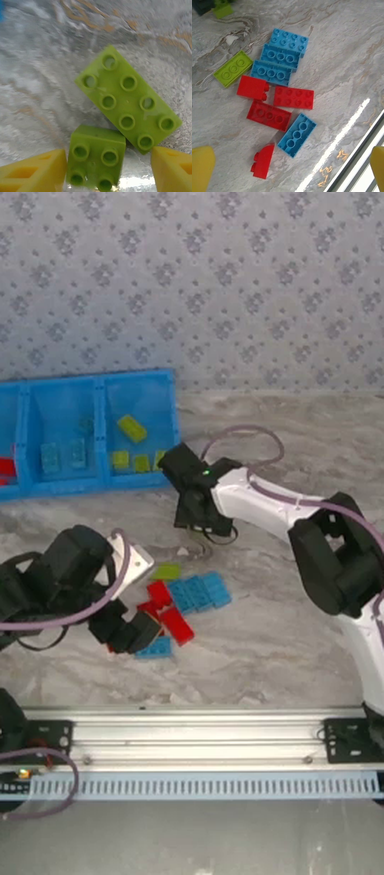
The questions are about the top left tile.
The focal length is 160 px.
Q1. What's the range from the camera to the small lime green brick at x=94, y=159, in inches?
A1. It's 3.4 in away.

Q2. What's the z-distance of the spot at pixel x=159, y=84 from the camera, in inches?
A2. It's roughly 3.8 in from the lens.

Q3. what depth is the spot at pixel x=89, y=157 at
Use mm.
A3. 87 mm from the camera.

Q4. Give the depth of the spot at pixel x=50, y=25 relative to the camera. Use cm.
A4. Its depth is about 10.5 cm.

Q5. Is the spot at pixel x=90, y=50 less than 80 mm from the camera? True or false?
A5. false

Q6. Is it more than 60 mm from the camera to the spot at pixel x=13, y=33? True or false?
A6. true

